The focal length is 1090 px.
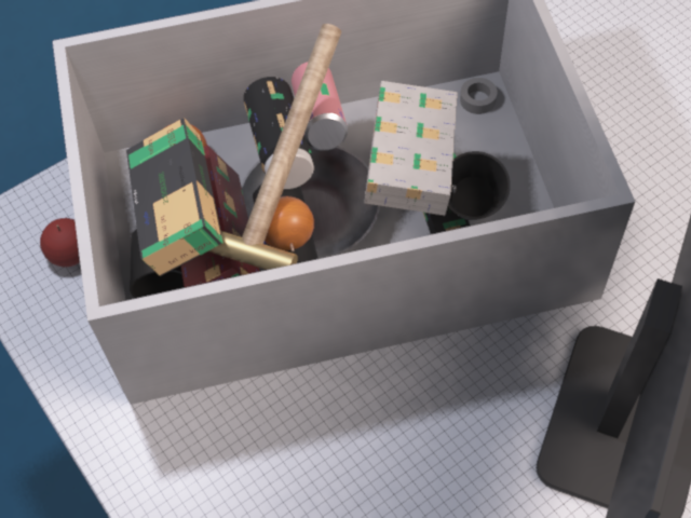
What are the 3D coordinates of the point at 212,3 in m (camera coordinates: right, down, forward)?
(-0.347, -0.665, 2.826)

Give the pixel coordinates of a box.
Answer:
(173, 198)

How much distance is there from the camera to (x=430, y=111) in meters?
1.326

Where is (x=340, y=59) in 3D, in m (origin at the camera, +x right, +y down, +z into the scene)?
(-0.007, -0.268, 1.465)

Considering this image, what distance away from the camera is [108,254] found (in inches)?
51.80

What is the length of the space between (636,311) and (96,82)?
74.4 centimetres

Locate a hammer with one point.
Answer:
[282,164]

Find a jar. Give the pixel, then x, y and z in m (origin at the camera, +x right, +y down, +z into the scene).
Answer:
(270, 124), at (-0.091, -0.163, 1.317)

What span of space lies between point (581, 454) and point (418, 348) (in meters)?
0.233

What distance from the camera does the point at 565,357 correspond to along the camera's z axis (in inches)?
52.49

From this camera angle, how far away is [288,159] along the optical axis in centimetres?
124.9

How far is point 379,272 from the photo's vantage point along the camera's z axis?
1.186 metres

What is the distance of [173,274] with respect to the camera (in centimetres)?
139.4

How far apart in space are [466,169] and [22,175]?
1.504 metres

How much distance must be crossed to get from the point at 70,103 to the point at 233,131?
29.6 centimetres

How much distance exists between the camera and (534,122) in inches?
56.87

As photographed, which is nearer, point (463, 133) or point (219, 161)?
point (219, 161)

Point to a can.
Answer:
(323, 114)

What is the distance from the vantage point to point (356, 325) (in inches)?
50.38

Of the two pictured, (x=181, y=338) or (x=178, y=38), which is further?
(x=178, y=38)
